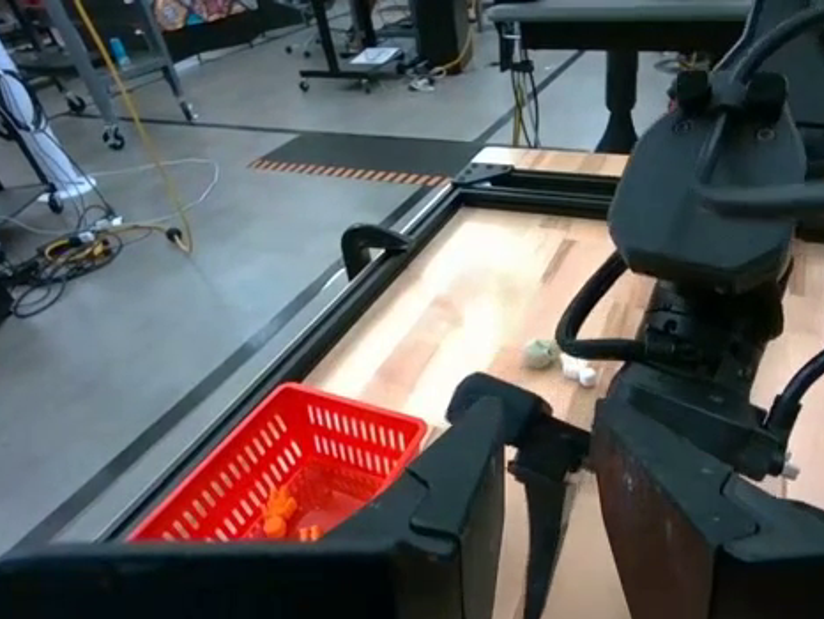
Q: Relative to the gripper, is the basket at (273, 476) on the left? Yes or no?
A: yes
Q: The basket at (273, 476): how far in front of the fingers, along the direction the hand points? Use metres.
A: 0.217 m
